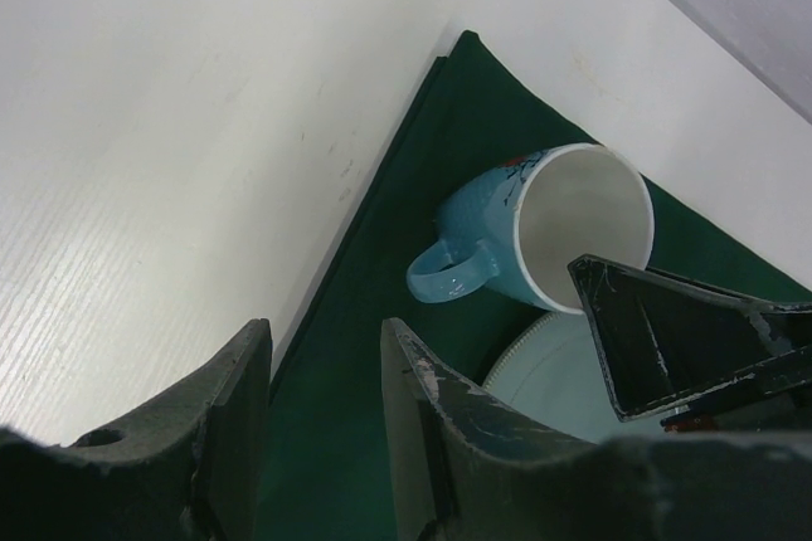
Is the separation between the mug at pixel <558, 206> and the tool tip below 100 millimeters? No.
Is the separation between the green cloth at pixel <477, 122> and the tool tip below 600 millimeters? Yes.
